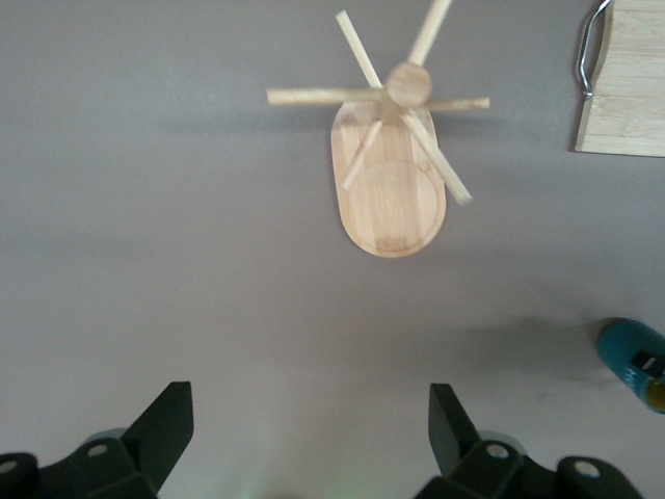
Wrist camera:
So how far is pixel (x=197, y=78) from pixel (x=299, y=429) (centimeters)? It comes to 53.4 cm.
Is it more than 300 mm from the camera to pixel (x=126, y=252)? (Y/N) Y
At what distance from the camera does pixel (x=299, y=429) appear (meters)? Maybe 0.643 m.
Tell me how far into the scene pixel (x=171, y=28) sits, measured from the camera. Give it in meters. I'd say 0.489 m.
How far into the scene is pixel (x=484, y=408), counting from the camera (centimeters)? I'd estimate 61.8 cm.
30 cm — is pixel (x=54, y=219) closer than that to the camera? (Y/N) N
